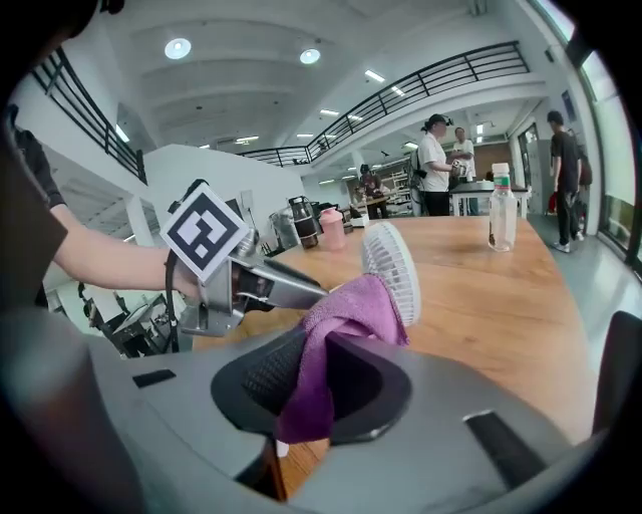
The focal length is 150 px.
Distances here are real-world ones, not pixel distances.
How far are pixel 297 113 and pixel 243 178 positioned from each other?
3.507m

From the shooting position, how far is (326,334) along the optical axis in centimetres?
9.8

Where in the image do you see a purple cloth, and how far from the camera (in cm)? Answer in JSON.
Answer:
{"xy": [346, 321], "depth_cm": 10.4}

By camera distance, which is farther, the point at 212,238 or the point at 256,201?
the point at 256,201

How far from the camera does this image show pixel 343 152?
432.5 cm

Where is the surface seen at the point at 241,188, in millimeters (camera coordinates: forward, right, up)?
(3196, -1754, 1562)

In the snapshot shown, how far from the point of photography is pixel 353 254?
0.513 meters

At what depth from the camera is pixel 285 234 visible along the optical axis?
9.000 ft

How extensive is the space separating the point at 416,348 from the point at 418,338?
0.017m

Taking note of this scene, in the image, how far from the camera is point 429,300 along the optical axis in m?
0.222

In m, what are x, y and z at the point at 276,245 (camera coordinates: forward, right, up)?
(3.236, -0.860, 0.199)

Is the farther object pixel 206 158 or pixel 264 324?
pixel 206 158

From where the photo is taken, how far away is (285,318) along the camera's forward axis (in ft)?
0.984

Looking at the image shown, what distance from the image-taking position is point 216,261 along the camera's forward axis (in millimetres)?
119

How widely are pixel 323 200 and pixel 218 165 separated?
4064 millimetres

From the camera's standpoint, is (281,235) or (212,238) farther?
(281,235)

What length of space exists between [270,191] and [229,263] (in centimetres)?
400.2

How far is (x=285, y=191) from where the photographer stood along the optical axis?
3.884 metres
